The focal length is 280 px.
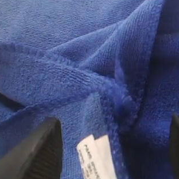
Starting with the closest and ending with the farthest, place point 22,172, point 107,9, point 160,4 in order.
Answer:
1. point 22,172
2. point 160,4
3. point 107,9

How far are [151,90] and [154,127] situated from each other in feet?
0.063

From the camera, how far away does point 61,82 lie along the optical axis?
0.520 feet

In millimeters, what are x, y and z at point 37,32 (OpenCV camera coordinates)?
(-35, -38, 188)

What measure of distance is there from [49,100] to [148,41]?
0.064m

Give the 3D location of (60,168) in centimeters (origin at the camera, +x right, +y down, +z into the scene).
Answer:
(-1.1, 3.1, 11.6)

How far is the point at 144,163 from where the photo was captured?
148 mm

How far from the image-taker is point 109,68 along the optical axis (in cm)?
15.1

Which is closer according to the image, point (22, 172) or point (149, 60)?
point (22, 172)

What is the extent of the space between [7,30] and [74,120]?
0.296ft

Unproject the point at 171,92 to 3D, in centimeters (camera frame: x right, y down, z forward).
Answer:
(4.2, 0.2, 14.5)

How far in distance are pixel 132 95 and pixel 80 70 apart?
3.2 centimetres

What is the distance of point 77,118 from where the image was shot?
0.150 meters

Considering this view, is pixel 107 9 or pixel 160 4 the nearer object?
pixel 160 4

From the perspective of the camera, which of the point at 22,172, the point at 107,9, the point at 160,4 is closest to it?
the point at 22,172

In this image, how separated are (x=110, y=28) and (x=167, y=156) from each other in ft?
0.244

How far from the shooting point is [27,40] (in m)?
0.189

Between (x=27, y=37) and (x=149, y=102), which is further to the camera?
(x=27, y=37)

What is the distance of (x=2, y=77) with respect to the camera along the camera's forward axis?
0.587 feet

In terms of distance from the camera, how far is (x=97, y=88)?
148 millimetres

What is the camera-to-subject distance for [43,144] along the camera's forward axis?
0.095m

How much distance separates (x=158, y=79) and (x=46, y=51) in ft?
0.228

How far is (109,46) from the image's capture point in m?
0.148
